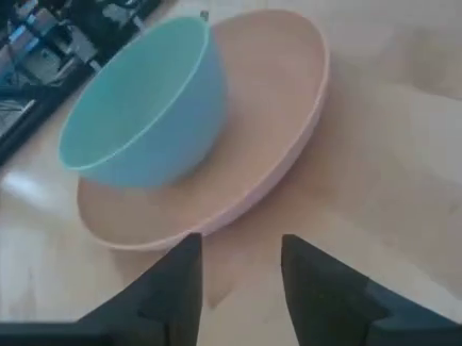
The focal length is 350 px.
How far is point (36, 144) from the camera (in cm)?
59.5
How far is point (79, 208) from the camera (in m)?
0.30
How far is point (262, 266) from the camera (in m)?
0.21
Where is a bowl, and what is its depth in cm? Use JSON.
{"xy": [145, 113], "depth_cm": 32.3}
